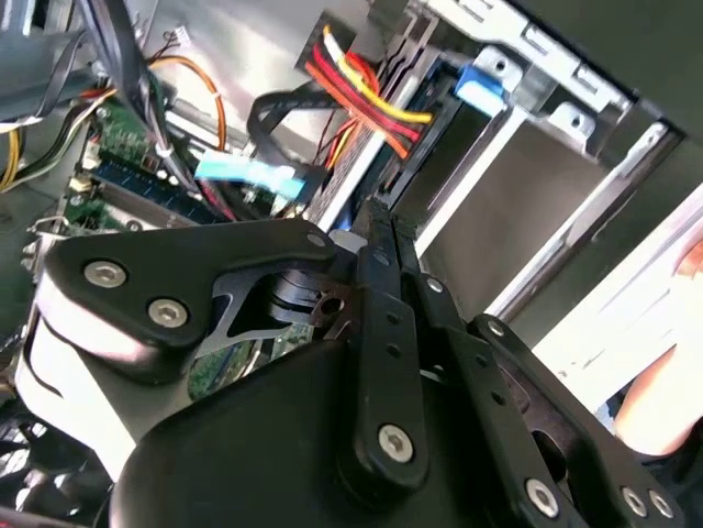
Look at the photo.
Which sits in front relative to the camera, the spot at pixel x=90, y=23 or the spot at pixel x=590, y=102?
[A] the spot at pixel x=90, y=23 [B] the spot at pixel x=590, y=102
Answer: B
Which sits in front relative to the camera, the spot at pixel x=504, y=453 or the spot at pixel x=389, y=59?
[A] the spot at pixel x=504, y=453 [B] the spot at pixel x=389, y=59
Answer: A
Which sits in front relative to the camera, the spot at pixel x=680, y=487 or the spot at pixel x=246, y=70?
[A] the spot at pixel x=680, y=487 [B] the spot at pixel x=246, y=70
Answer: B
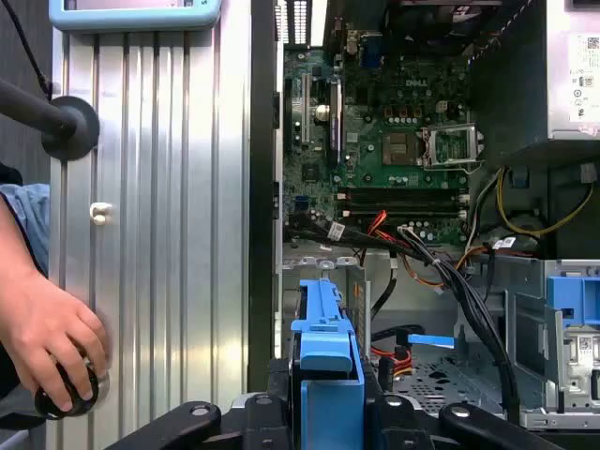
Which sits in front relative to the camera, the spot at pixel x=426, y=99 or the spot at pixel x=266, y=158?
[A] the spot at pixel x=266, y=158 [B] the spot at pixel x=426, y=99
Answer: A
